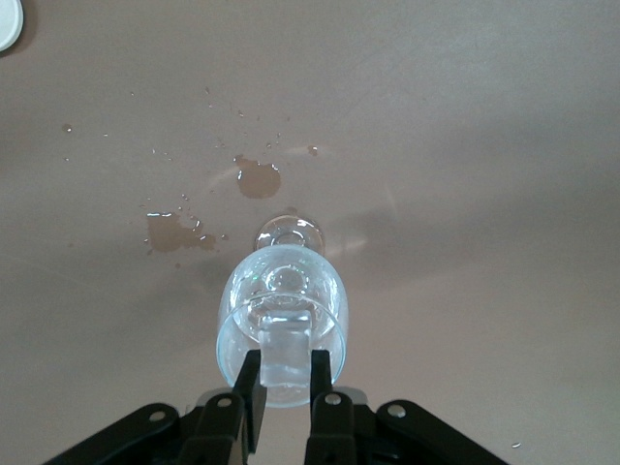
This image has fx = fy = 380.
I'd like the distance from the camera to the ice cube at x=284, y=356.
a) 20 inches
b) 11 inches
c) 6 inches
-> c) 6 inches
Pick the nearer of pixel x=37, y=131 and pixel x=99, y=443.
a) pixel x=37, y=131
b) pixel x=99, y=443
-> b) pixel x=99, y=443
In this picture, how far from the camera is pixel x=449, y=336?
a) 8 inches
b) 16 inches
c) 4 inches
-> b) 16 inches
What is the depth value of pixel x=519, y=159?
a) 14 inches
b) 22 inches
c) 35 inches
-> a) 14 inches
